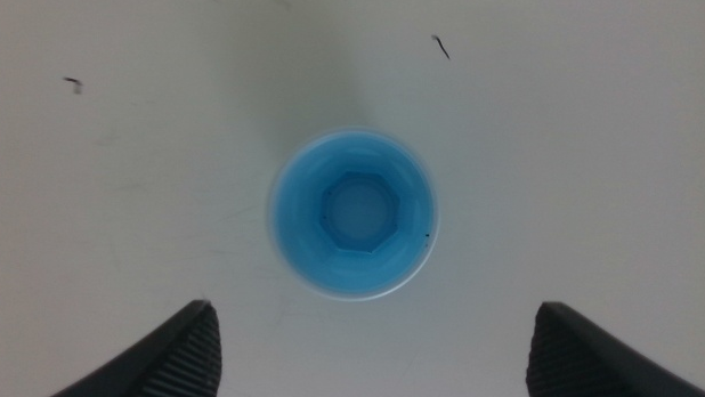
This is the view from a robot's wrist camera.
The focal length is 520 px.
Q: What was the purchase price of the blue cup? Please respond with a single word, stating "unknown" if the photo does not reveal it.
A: Unknown
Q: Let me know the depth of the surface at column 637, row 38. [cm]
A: 29.6 centimetres.
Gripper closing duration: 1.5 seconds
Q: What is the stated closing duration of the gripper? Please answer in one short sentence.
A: The stated closing duration of the gripper is 1.5 seconds.
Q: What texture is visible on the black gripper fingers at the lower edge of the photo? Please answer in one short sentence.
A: The gripper fingers have a ridged texture.
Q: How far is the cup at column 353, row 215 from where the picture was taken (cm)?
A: 30.0 centimetres.
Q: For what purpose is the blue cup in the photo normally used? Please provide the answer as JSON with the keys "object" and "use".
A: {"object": "blue cup", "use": "holding drinks"}
